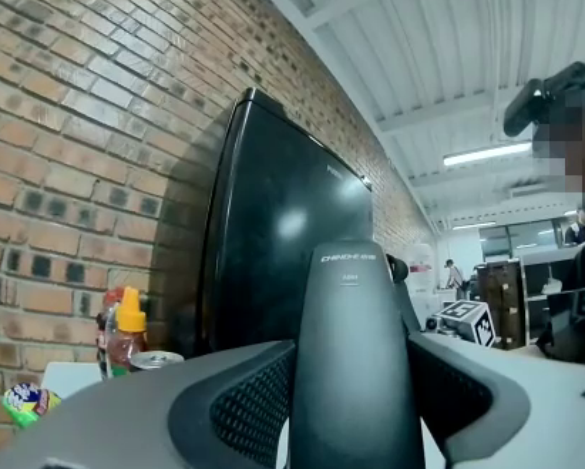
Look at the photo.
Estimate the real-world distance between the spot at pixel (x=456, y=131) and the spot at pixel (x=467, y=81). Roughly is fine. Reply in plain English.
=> The spot at pixel (x=467, y=81) lies at a distance from the spot at pixel (x=456, y=131) of about 80 cm.
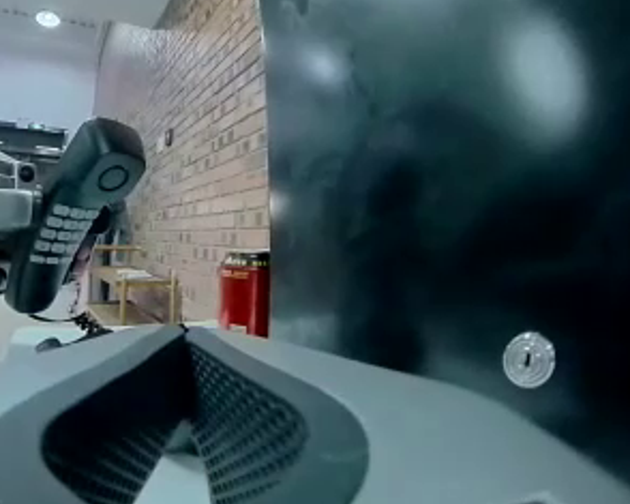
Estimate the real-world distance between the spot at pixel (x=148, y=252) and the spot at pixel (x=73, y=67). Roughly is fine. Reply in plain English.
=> The spot at pixel (x=73, y=67) lies at a distance from the spot at pixel (x=148, y=252) of about 408 cm.
